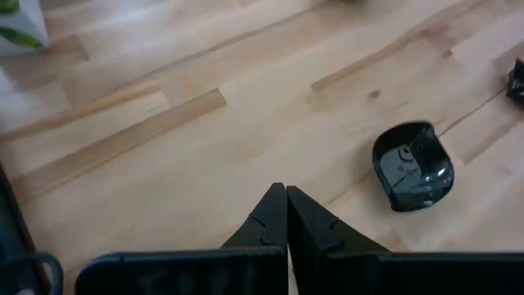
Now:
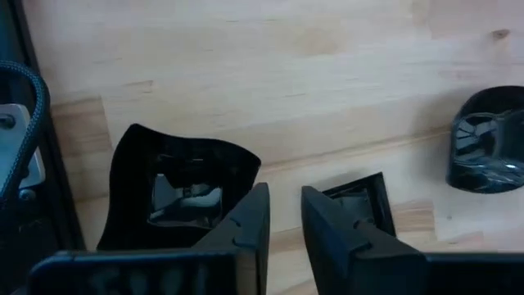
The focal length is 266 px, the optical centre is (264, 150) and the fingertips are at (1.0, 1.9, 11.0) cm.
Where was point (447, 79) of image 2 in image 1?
[356, 135]
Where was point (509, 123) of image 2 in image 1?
[413, 149]
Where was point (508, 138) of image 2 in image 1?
[420, 159]
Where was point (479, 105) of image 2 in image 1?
[387, 143]
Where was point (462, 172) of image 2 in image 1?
[404, 197]
